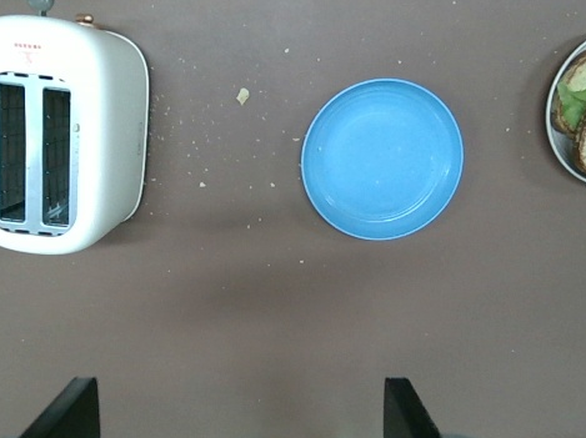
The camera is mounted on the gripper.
**What's the minimum gripper opening that fits around the blue plate? Use cm.**
about 19.8cm

**So how far away from us is the blue plate in this picture? Use cm.**
about 60.8cm

**What's the depth to the toaster? Use cm.**
about 46.3cm

**What is the true 3D distance from the blue plate at (382, 159) to the toaster at (51, 140)? Use cm.**
about 37.9cm

